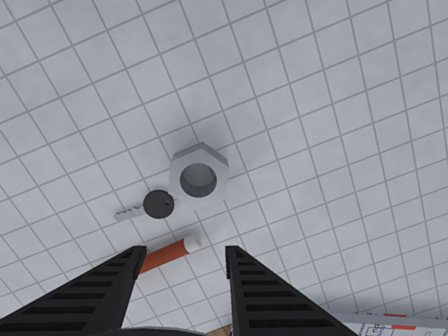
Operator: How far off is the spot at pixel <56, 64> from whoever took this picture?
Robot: 17.4 centimeters.
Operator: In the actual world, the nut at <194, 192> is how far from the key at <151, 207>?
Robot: 3.8 centimeters.
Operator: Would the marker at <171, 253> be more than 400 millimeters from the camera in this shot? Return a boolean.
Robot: False
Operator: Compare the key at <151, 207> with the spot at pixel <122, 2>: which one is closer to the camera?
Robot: The spot at pixel <122, 2>.
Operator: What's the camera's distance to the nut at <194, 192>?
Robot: 19.4 centimeters.
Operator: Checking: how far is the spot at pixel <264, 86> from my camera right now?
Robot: 18.5 centimeters.
